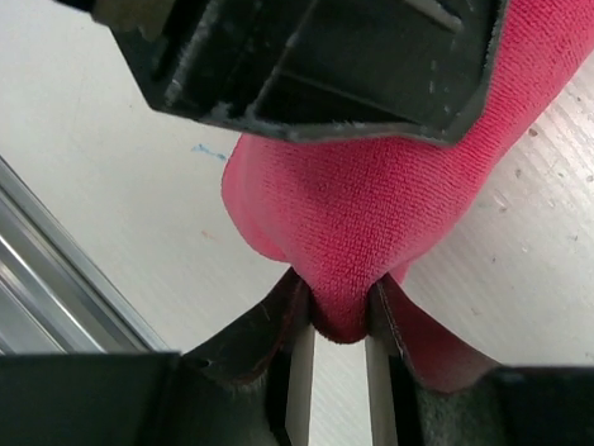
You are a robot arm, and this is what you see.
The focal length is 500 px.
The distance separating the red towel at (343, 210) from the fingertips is 0.04 m.
